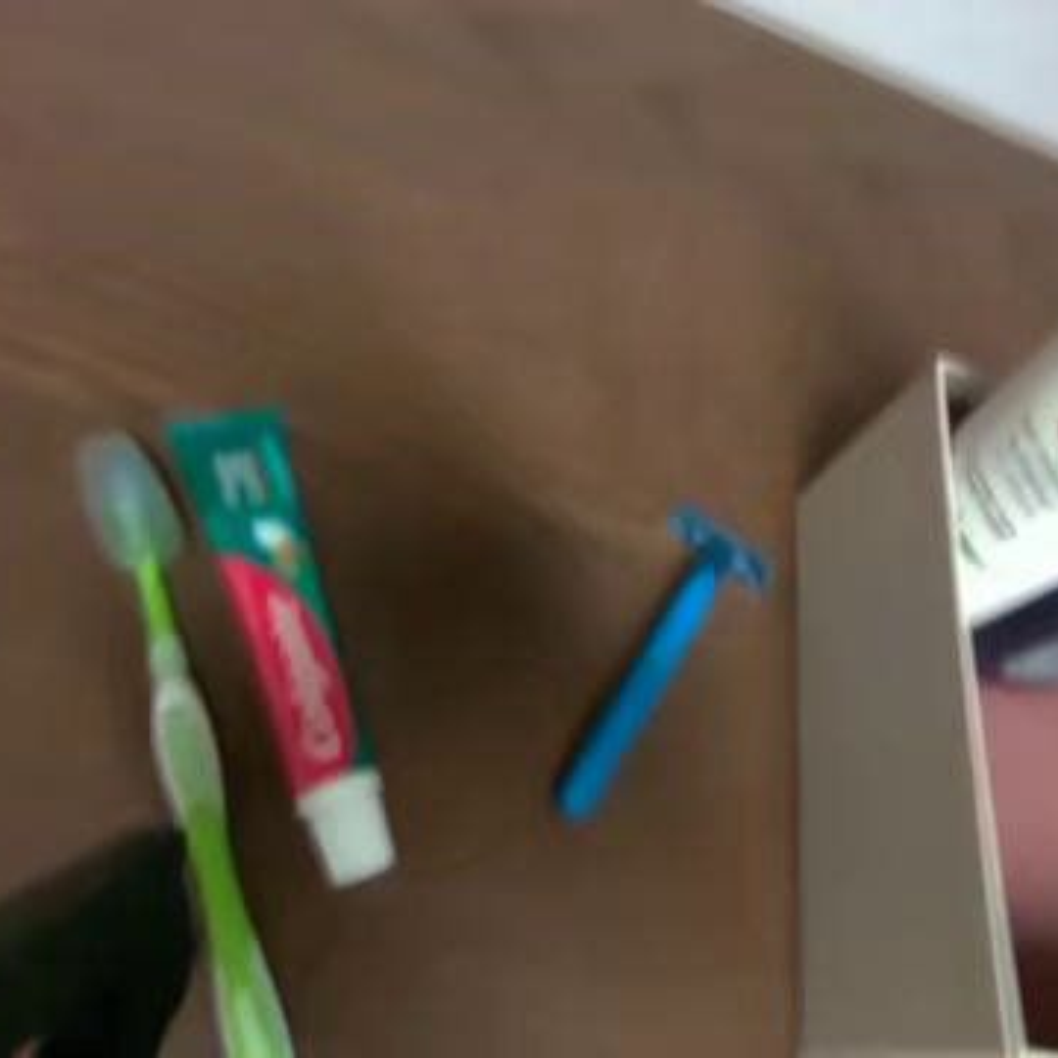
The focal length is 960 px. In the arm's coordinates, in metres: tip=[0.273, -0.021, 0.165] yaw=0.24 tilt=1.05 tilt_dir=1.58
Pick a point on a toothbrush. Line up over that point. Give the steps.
Toothbrush: at (121, 486)
Spot straight below the gripper: (355, 1007)
Error right in the picture ≈ -0.083 m
Error up in the picture ≈ 0.120 m
Picture right, in the arm's axes = (cos(yaw), sin(yaw)) = (cos(0.24), sin(0.24)) = (0.971, 0.238)
Picture up, in the arm's axes = (-sin(yaw), cos(yaw)) = (-0.238, 0.971)
Move = error right × picture right + error up × picture up = -0.083 × (0.971, 0.238) + 0.120 × (-0.238, 0.971) = (-0.109, 0.097) m
New position = tip + move = (0.273, -0.021) + (-0.109, 0.097) = (0.164, 0.076) m
Distance to move = √((-0.109)² + 0.097²) = 0.146 m
Lined up before the move (within 0.02 m)? 0.146 ≥ 0.02, so no
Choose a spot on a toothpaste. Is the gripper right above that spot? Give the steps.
Toothpaste: at (230, 445)
Spot straight below the gripper: (355, 1007)
Error right in the picture ≈ -0.061 m
Error up in the picture ≈ 0.148 m
Picture right, in the arm's axes = (cos(yaw), sin(yaw)) = (cos(0.24), sin(0.24)) = (0.971, 0.238)
Picture up, in the arm's axes = (-sin(yaw), cos(yaw)) = (-0.238, 0.971)
Move = error right × picture right + error up × picture up = -0.061 × (0.971, 0.238) + 0.148 × (-0.238, 0.971) = (-0.094, 0.129) m
New position = tip + move = (0.273, -0.021) + (-0.094, 0.129) = (0.179, 0.108) m
Distance to move = √((-0.094)² + 0.129²) = 0.160 m
Lined up (within 0.02 m)? 0.160 ≥ 0.02, so no
